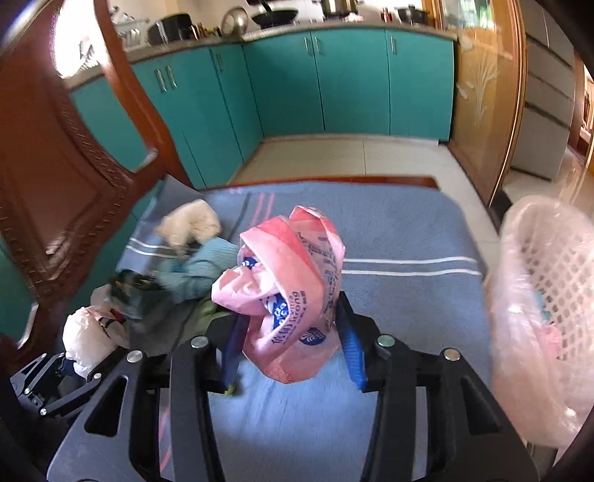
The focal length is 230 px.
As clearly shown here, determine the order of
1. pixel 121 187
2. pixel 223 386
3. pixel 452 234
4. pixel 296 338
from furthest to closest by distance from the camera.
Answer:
pixel 121 187 > pixel 452 234 > pixel 296 338 > pixel 223 386

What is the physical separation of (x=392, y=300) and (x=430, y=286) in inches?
1.49

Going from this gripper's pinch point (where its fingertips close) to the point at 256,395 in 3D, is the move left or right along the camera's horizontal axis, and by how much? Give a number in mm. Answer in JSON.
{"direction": "left", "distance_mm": 29}

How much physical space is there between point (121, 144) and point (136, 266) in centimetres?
46.6

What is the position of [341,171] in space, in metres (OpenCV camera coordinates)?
(0.241, -0.353, 1.113)

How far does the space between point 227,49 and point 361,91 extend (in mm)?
797

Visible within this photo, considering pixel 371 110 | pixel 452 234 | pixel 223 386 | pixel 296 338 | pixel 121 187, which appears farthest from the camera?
pixel 371 110

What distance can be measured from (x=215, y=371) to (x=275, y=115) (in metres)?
1.530

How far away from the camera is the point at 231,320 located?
89 mm

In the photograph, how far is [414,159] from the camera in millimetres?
1122

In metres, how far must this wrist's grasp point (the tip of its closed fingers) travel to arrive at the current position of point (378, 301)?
0.081

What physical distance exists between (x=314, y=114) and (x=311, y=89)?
6.80 inches

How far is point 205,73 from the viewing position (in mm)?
772

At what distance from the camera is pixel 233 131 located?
1.090 meters

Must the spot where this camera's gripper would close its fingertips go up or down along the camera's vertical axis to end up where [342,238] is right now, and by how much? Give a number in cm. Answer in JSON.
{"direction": "up", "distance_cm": 3.9}

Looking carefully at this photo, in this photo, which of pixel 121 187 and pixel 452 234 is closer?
pixel 452 234

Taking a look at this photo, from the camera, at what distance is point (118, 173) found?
226 millimetres

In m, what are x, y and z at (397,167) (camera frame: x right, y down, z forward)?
(0.548, -0.388, 1.083)

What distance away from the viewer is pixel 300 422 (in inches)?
4.75

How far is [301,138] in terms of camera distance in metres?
1.423

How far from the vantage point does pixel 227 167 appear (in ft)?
3.571

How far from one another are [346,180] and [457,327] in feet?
0.743

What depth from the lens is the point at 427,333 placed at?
0.143 meters

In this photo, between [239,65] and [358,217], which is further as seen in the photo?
[239,65]

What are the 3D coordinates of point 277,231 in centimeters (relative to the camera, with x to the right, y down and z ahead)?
(-0.7, -0.4, 10.3)

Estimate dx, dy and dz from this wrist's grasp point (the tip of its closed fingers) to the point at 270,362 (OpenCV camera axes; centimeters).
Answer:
(-1.3, 2.3, -2.9)
